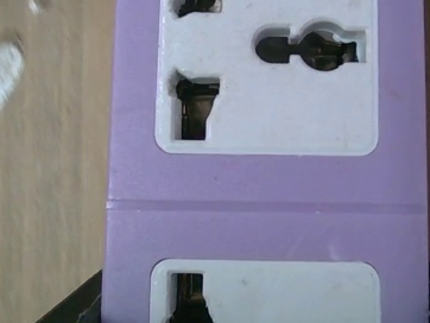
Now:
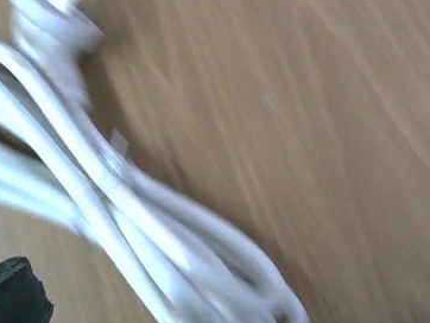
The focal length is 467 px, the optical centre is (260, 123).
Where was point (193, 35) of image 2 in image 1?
out of view
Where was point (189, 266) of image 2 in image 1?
out of view
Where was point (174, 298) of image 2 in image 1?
out of view
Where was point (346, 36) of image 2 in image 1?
out of view
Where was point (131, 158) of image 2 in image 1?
out of view
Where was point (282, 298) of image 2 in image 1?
out of view
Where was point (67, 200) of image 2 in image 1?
out of view
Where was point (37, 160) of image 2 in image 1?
out of view
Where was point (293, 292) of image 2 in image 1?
out of view
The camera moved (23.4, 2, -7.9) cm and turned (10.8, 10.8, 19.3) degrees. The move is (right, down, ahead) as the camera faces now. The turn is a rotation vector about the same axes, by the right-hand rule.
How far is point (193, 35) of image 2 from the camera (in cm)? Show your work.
Same point in image 1: out of view, so can't triangulate
Depth ≈ 20.9 cm
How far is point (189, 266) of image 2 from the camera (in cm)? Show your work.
Same point in image 1: out of view, so can't triangulate
Depth ≈ 15.6 cm
